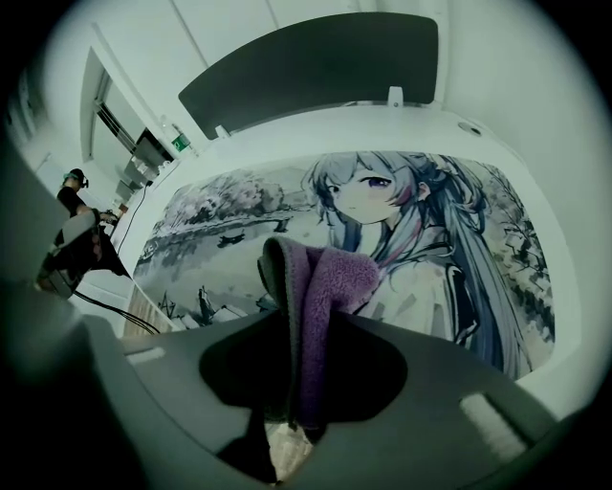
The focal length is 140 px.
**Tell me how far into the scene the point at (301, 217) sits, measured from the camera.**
0.165 metres

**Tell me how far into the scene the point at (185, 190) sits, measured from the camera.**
0.327 metres

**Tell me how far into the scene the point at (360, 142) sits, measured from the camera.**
0.214 metres

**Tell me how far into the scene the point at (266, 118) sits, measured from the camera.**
0.386 metres

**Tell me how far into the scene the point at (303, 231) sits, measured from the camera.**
0.156 metres

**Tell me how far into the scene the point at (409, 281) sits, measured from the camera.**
0.104 metres

